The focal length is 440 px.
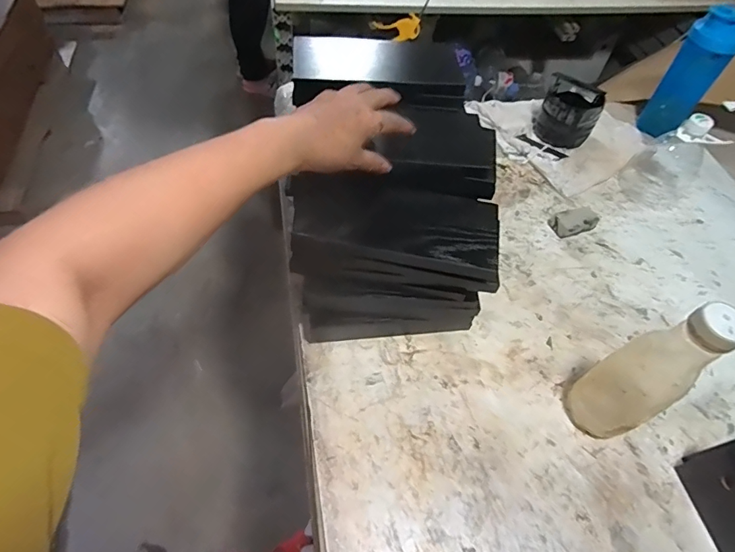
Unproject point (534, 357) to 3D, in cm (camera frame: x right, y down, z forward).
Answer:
(22.1, 10.8, 59.1)

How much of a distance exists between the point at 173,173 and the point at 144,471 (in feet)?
4.63

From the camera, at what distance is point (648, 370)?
426 millimetres

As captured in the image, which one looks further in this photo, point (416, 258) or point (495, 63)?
point (495, 63)

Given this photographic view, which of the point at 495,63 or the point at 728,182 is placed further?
the point at 495,63

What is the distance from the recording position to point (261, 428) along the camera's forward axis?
1485 millimetres

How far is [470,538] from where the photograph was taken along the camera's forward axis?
46.2 cm

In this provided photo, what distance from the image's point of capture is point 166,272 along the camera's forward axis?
311mm

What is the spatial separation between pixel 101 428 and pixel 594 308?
1.48 metres

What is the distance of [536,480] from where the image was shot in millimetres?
501

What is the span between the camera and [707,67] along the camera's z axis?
784 mm

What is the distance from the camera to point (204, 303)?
164.9cm

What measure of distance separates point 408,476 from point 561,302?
336 millimetres

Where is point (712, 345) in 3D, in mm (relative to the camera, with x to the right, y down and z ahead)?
(292, 59, 377)

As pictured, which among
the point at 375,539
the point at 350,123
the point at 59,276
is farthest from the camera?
the point at 375,539

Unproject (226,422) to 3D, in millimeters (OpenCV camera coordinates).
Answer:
(-474, 494, 1498)

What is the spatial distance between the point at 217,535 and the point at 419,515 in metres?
1.12

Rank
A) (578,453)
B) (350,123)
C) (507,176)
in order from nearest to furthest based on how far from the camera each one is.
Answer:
(350,123) → (578,453) → (507,176)

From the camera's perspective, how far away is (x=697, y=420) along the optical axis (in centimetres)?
56.5

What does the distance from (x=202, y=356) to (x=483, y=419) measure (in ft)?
4.20

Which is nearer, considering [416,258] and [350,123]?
[350,123]

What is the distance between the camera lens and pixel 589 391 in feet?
1.69

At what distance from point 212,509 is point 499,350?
118.6 cm
